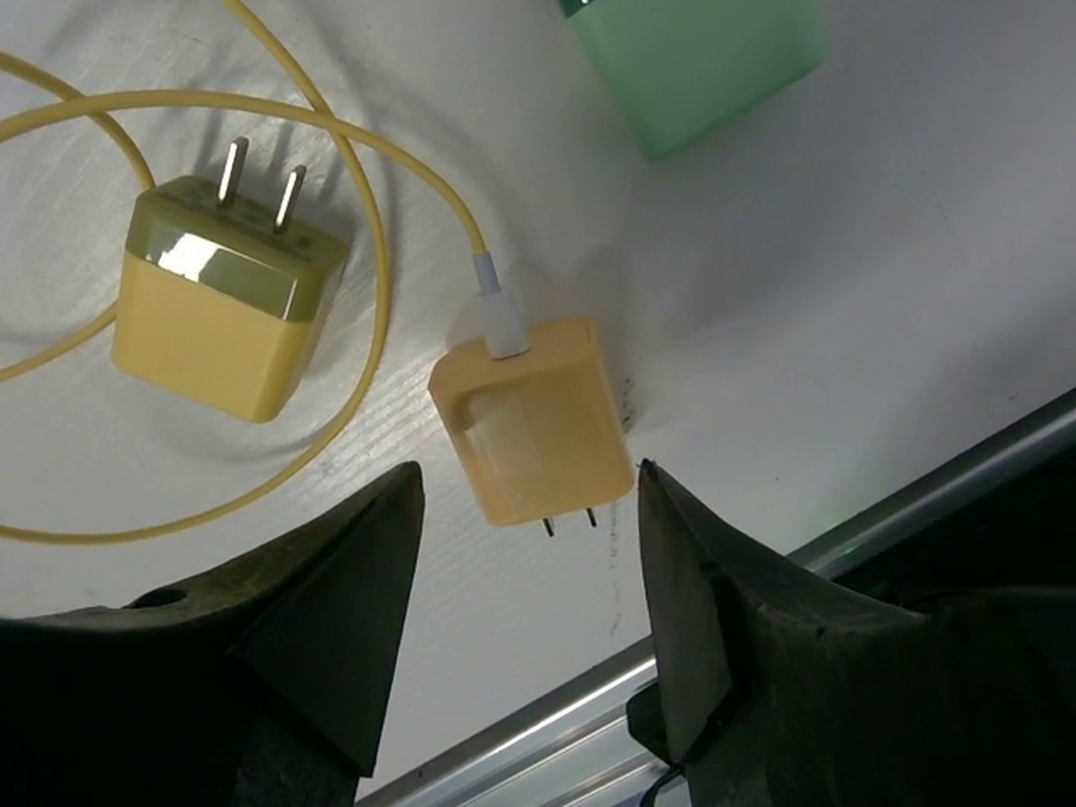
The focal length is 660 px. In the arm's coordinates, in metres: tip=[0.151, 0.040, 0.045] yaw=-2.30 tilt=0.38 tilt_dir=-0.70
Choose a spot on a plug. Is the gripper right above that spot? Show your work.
Plug: at (532, 421)
Going straight down, the gripper lands at: (530, 454)
Offset right in the image ~ 0.000 m
Offset up in the image ~ 0.008 m
Image right, in the arm's axes = (cos(yaw), sin(yaw)) = (cos(-2.30), sin(-2.30)) = (-0.666, -0.746)
Image up, in the arm's axes = (-sin(yaw), cos(yaw)) = (0.746, -0.666)
Move = offset right * image right + offset up * image up = 0.000 * (-0.666, -0.746) + 0.008 * (0.746, -0.666) = (0.006, -0.005) m
Goal = tip + move = (0.151, 0.040) + (0.006, -0.005) = (0.157, 0.035) m
Distance to move = sqrt(0.006**2 + (-0.005)**2) = 0.008 m
Lined up (within 0.02 m)? 0.008 < 0.02, so yes
